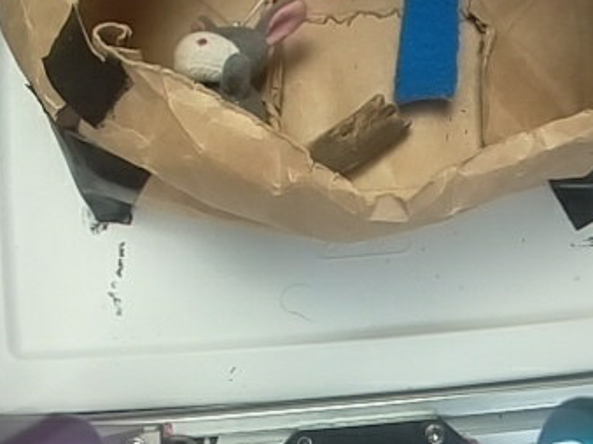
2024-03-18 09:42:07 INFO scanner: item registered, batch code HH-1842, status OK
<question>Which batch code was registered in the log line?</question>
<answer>HH-1842</answer>
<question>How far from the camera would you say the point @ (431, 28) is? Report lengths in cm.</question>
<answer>27.5 cm</answer>
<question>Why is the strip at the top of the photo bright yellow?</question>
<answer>The strip at the top is blue, not yellow.</answer>
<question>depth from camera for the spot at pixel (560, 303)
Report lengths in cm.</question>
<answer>27.9 cm</answer>
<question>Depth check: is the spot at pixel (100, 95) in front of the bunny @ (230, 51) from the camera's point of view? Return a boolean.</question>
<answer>true</answer>
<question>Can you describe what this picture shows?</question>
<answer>A brown paper enclosure held with black tape sits on a white surface, with a grey and white toy animal, a rough brown piece like wood and a blue strip inside it.</answer>
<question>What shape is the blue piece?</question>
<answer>A long, rectangular strip</answer>
